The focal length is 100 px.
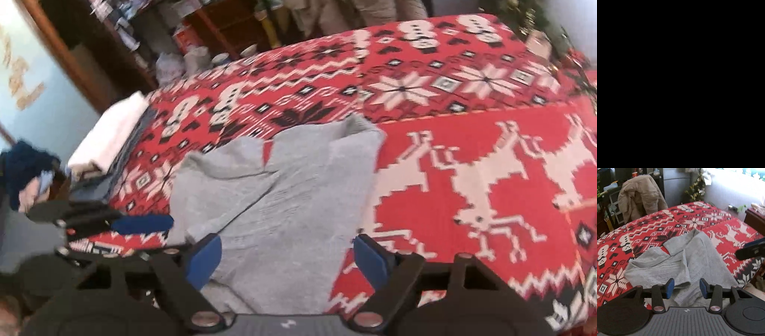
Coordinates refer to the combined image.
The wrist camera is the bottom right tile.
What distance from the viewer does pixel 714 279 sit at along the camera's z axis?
0.683 ft

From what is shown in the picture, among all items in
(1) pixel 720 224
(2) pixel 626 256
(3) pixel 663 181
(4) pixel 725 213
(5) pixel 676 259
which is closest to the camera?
(5) pixel 676 259

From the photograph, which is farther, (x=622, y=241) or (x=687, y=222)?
(x=687, y=222)

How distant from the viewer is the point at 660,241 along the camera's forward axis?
347mm

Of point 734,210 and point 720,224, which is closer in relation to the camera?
point 720,224

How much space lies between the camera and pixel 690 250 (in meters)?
0.272

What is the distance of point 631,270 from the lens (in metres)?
0.235

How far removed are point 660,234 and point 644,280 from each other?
213 millimetres

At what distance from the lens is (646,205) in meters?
0.962

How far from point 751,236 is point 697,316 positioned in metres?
0.456

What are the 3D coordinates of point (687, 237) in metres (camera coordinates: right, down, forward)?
(0.022, -0.051, 0.338)

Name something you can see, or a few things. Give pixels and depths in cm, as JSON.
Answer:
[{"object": "red patterned blanket", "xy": [646, 230], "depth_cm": 40.6}]

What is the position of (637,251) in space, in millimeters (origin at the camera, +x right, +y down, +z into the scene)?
(-156, -5, 319)

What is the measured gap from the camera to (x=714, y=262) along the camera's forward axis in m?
0.241

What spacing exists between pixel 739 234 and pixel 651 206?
3.213 ft

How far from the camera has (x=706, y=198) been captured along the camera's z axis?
55.62 inches

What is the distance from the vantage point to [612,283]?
231 millimetres

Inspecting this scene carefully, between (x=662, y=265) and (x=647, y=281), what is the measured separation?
0.220ft
